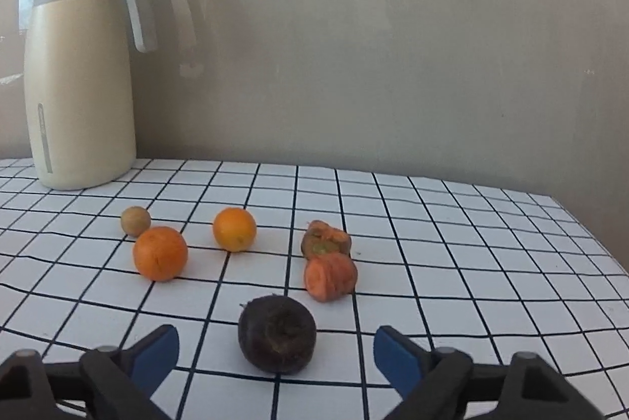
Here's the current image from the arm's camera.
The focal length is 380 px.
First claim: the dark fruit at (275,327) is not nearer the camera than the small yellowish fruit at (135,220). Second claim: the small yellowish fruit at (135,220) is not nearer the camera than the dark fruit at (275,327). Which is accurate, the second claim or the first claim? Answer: the second claim
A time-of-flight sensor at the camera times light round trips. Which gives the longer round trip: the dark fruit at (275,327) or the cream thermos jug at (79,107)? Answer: the cream thermos jug
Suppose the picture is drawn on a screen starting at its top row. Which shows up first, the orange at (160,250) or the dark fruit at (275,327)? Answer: the orange
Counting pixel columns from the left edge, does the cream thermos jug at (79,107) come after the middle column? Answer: no
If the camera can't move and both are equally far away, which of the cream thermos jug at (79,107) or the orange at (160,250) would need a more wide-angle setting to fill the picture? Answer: the cream thermos jug
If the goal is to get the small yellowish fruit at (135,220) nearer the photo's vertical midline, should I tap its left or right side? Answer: left
